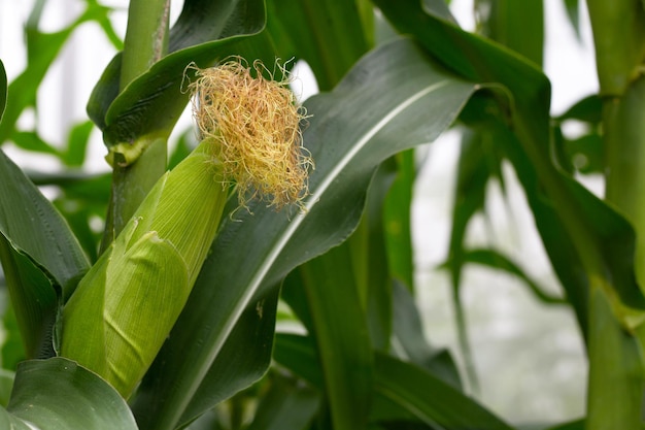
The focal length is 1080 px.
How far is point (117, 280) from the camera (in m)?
0.68
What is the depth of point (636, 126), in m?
0.85
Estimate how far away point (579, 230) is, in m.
0.87
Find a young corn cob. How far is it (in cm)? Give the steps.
Position in the image: (183, 224)
Opposite edges: (88, 366), (279, 85)
Size in the image = √((279 - 88)² + (366 - 85)²) = 340 px
Actual size ≈ 22.0 cm
Distance = focal length × actual size / size in the image = 1080 × 22.0 / 340 = 69.9 cm
